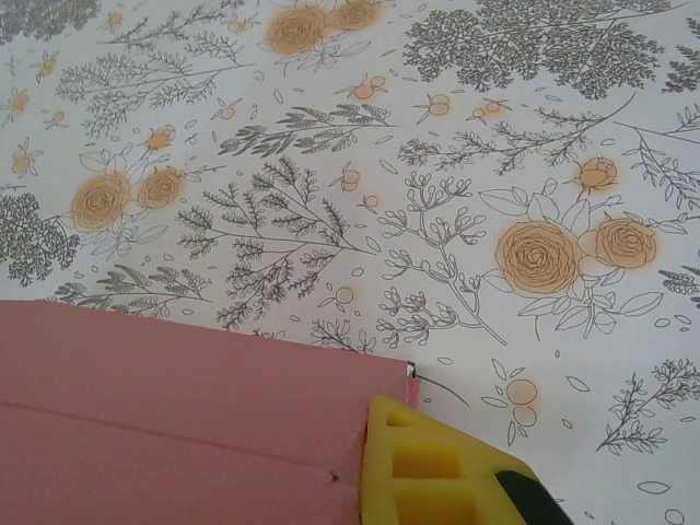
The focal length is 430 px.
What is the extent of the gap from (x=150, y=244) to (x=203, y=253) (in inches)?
1.42

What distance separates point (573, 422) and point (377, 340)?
92 mm

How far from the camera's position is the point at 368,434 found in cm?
7.6

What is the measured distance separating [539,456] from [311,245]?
0.146 metres

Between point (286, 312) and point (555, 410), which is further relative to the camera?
point (286, 312)

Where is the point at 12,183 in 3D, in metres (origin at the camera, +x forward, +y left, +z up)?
(0.288, 0.232, 0.054)

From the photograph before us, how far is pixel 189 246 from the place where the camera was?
245mm

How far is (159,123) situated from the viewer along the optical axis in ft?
0.930

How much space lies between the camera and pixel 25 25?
347mm

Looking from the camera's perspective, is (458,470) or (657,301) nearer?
(458,470)

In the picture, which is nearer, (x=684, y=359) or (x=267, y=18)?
(x=684, y=359)

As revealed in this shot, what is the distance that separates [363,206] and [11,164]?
0.254 meters

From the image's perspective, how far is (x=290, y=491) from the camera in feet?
0.196

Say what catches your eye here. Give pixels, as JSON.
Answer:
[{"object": "pink panel", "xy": [164, 416]}]

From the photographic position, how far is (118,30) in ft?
1.068

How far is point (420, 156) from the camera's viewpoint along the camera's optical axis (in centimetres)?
24.0

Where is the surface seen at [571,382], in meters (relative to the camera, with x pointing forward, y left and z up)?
(0.187, -0.096, -0.053)

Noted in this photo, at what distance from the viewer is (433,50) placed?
0.869ft
